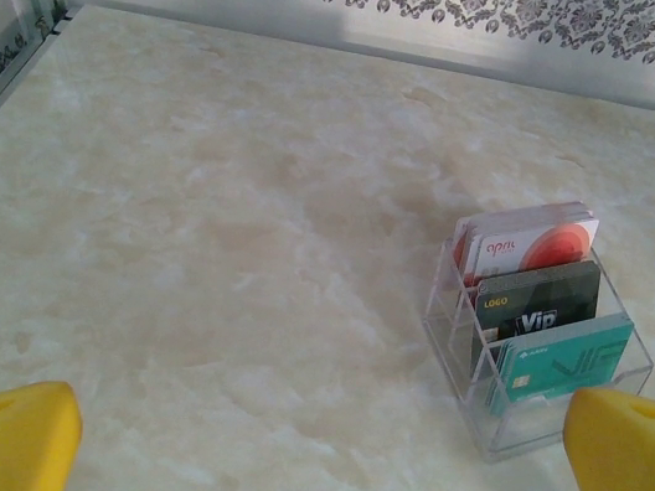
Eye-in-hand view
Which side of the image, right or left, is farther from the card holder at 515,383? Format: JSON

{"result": "left"}

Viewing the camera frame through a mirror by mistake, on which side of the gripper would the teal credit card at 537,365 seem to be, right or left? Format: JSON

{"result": "left"}

